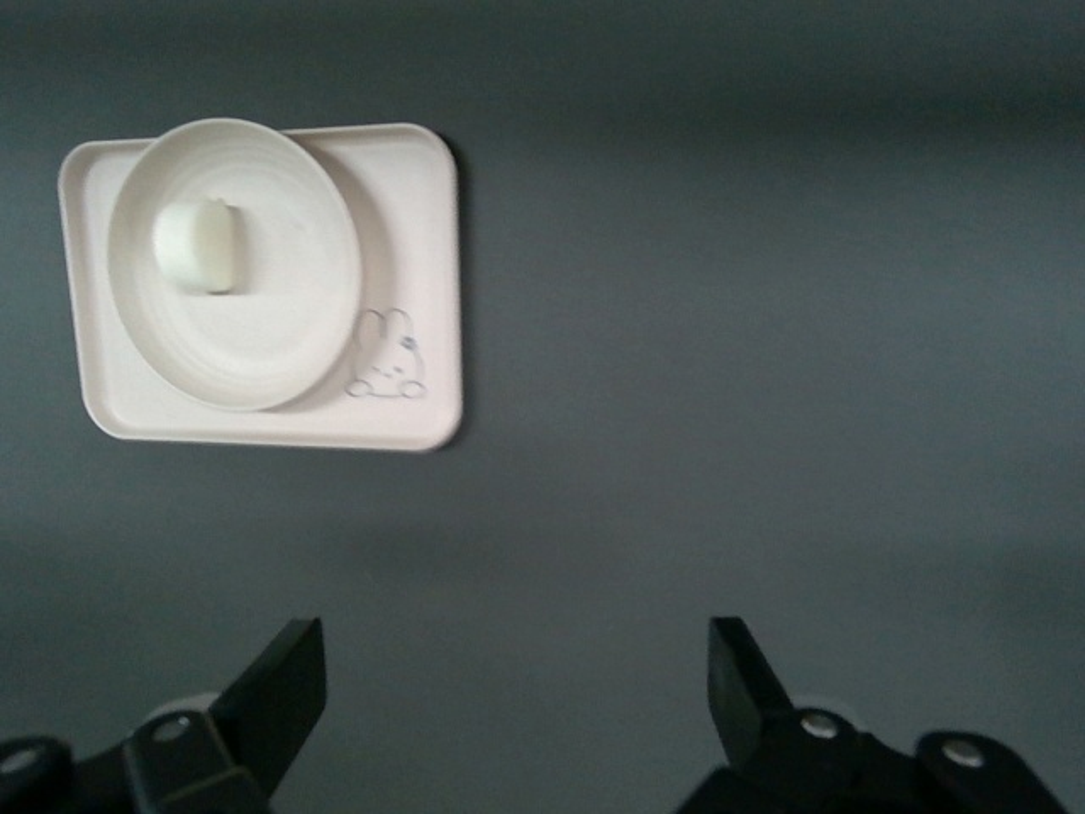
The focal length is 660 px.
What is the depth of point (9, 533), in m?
0.554
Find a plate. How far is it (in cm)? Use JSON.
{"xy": [280, 331], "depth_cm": 48.0}
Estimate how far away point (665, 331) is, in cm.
43.2
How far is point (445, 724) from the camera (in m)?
0.509
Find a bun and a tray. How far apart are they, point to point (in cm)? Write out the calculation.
Bun: pixel (199, 245), depth: about 45.9 cm
Tray: pixel (416, 221), depth: about 44.8 cm
Gap across the image: about 15.6 cm
Depth gap = 45.9 - 44.8 = 1.1 cm
Straight-line distance = sqrt(gap across the image^2 + depth gap^2) = sqrt(15.6^2 + 1.1^2) = 15.6 cm
